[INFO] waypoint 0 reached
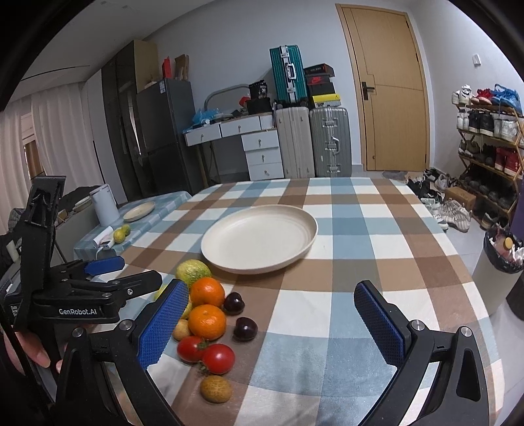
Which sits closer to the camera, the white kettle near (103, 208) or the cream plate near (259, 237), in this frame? The cream plate.
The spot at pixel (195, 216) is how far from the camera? I'd say 21.5 inches.
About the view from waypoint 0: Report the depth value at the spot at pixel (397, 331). It's 2.5 inches away.
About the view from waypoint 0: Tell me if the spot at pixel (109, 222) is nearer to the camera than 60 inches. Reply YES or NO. YES
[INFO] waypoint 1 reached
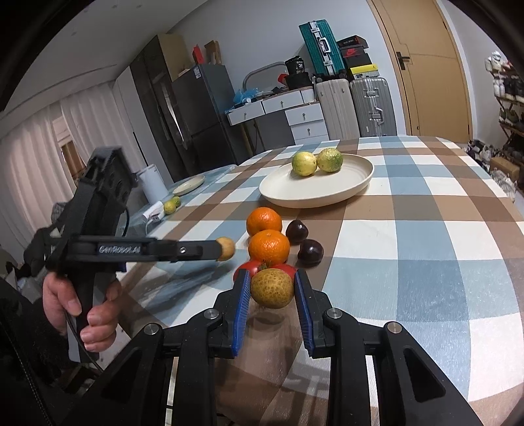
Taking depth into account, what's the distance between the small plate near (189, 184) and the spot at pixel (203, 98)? It comes to 62.1 inches.
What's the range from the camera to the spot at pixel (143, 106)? Roughly 93.6 inches.
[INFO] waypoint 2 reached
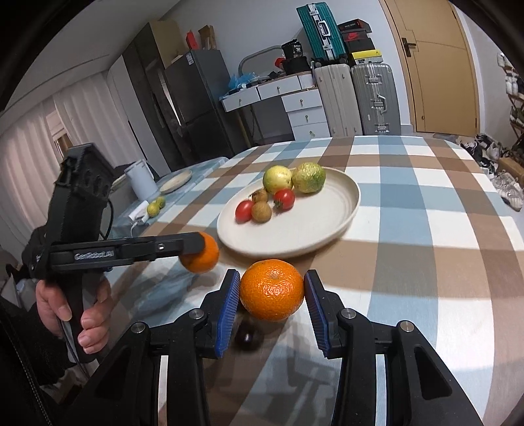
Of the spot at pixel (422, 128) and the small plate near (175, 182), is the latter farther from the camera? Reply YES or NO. NO
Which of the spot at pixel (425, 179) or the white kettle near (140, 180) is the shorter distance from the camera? That's the spot at pixel (425, 179).
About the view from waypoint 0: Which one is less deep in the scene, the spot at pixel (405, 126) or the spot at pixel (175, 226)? The spot at pixel (175, 226) is nearer.
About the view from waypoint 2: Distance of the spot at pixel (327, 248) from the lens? The spot at pixel (327, 248) sits about 9.0 inches away.
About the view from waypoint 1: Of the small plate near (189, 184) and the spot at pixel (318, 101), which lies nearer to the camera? That's the small plate near (189, 184).
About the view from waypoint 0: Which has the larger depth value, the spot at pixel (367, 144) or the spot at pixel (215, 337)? That would be the spot at pixel (367, 144).
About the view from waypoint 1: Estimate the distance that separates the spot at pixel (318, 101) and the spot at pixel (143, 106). Estimated: 108.9 inches.
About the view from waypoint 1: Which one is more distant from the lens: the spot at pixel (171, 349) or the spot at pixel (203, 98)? I think the spot at pixel (203, 98).
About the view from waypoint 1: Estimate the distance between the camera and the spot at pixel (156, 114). The depth is 94.4 inches.
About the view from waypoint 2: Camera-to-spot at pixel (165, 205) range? Close to 32.8 inches.
